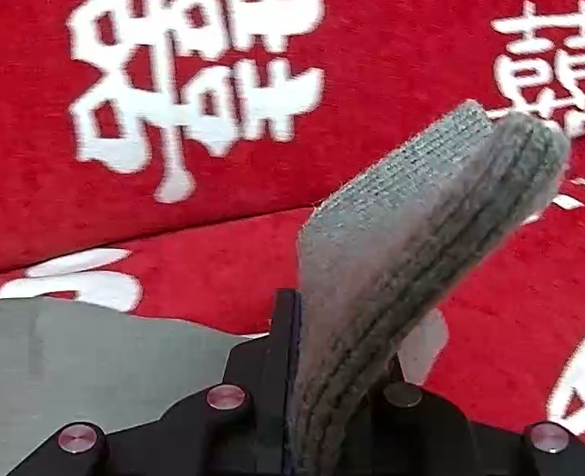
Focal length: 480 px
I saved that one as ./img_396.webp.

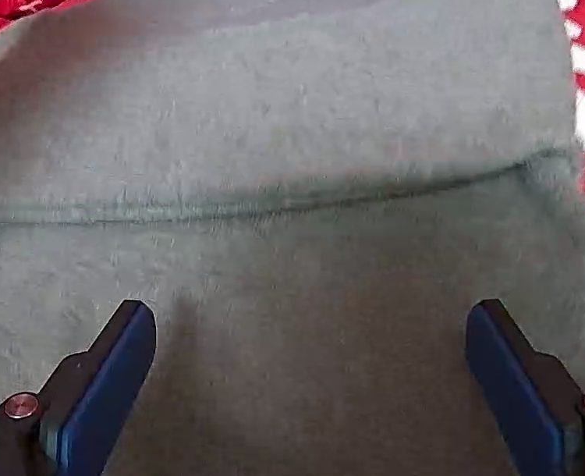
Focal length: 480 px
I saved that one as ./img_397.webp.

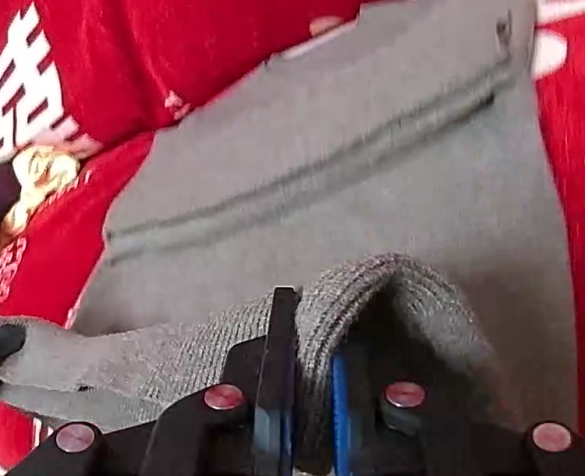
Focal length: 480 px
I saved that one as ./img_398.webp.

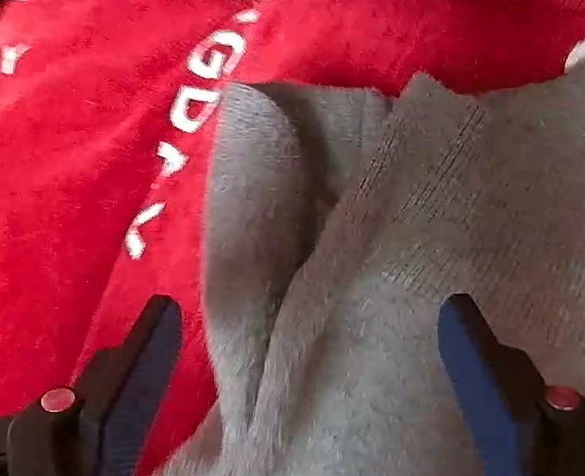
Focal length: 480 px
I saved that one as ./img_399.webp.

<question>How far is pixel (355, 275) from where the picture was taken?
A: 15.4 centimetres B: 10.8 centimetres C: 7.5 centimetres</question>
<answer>A</answer>
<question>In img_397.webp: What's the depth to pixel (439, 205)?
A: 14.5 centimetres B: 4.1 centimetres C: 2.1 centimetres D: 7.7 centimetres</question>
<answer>A</answer>
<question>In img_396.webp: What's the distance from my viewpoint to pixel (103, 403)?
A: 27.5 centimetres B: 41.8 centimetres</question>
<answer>A</answer>
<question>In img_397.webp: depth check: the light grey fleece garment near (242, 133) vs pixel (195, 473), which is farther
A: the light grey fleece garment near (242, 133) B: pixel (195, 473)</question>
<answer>A</answer>
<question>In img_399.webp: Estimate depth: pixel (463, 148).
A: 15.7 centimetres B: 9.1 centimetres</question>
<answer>A</answer>
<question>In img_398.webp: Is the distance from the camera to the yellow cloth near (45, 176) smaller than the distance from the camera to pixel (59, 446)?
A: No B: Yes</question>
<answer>A</answer>
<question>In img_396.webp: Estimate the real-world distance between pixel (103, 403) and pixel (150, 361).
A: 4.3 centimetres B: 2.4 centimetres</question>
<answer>A</answer>
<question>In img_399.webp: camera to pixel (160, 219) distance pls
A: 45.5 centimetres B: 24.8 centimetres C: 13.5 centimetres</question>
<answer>B</answer>
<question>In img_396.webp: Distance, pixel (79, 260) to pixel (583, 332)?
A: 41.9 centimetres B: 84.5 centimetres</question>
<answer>A</answer>
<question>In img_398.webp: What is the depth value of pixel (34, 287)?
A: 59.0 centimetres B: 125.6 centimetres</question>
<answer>A</answer>
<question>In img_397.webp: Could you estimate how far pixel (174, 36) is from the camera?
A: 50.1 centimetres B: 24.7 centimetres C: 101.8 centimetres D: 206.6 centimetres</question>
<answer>B</answer>
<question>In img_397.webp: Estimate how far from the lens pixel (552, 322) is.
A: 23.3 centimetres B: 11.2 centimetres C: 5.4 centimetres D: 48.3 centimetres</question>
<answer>B</answer>
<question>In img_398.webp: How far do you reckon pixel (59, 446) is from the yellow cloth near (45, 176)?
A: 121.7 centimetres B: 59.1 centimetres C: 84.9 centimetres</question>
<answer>C</answer>
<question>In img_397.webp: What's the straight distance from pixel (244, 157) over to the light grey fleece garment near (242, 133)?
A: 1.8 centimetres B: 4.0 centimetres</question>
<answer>A</answer>
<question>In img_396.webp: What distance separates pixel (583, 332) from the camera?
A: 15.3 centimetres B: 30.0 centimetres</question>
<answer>B</answer>
